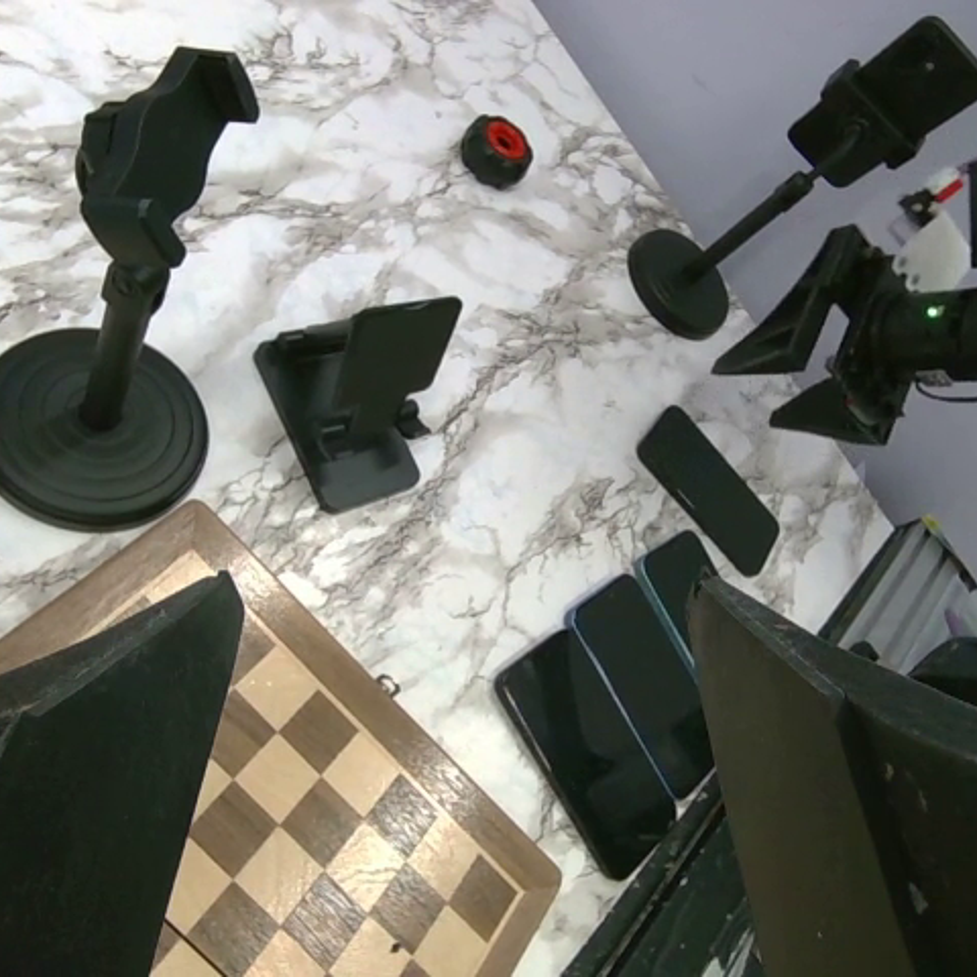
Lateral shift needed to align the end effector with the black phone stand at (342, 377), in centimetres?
7.3 cm left, approximately.
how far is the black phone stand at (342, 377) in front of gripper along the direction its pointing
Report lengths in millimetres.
232 mm from the fingertips.
